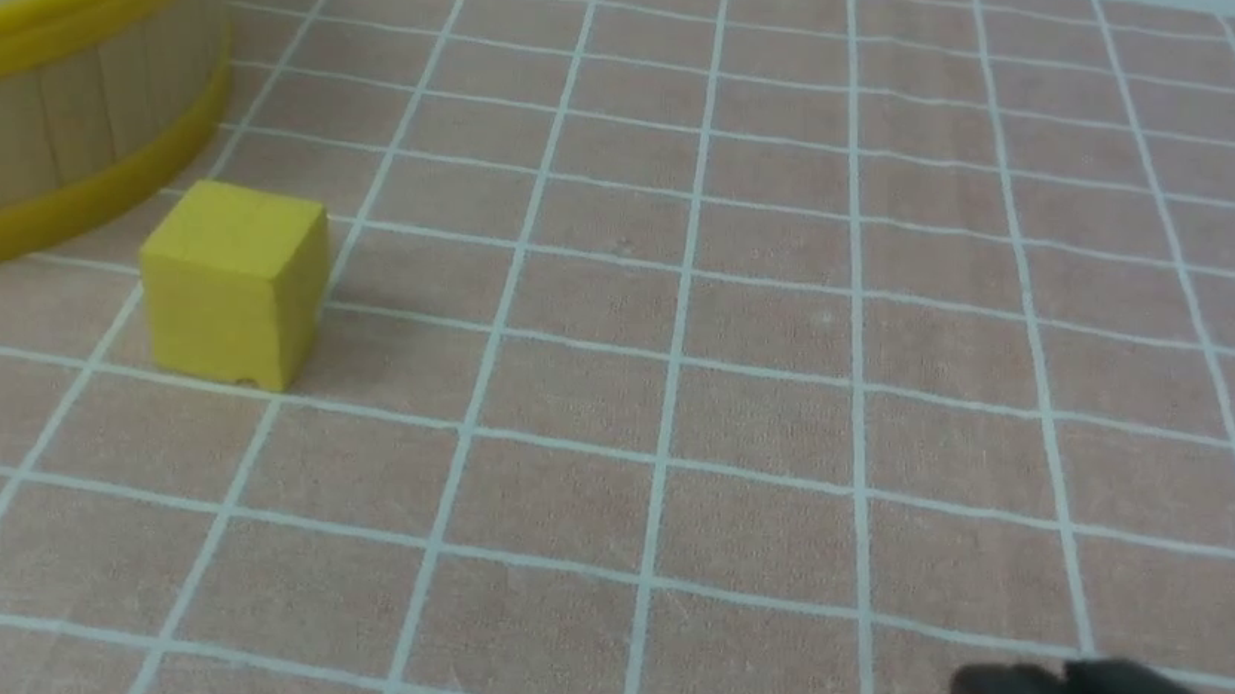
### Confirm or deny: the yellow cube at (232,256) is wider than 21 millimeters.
yes

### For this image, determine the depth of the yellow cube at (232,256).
The yellow cube at (232,256) appears at a camera distance of 0.315 meters.

